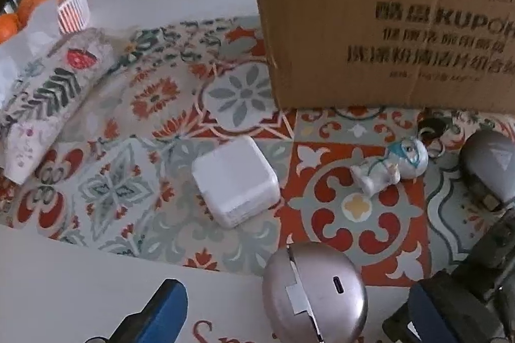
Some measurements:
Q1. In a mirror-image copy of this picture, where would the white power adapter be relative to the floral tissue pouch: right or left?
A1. left

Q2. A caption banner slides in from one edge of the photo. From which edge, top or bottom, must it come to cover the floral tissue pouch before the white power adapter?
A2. top

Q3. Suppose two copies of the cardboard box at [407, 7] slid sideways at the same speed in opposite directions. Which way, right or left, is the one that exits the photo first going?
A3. right

